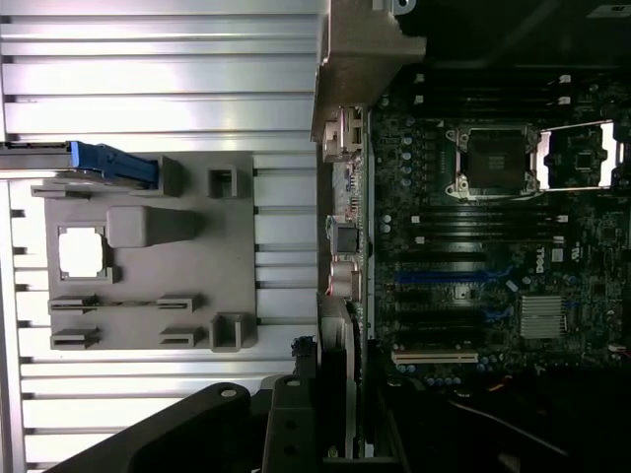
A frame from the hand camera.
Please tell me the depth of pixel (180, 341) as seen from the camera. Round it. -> 39cm
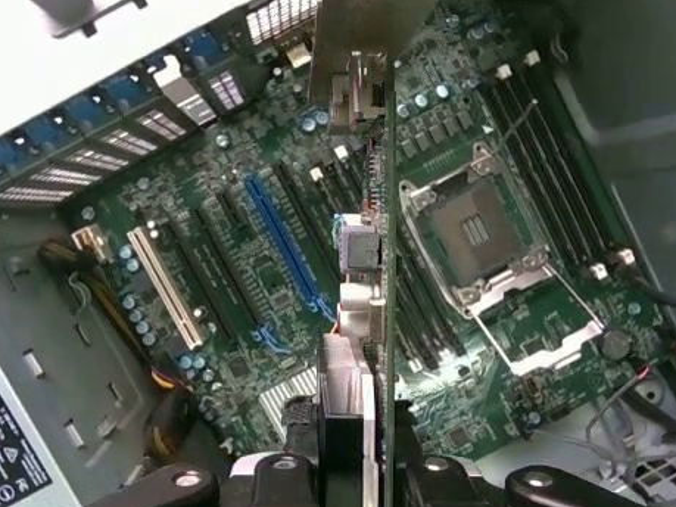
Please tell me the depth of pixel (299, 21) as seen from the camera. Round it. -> 34cm
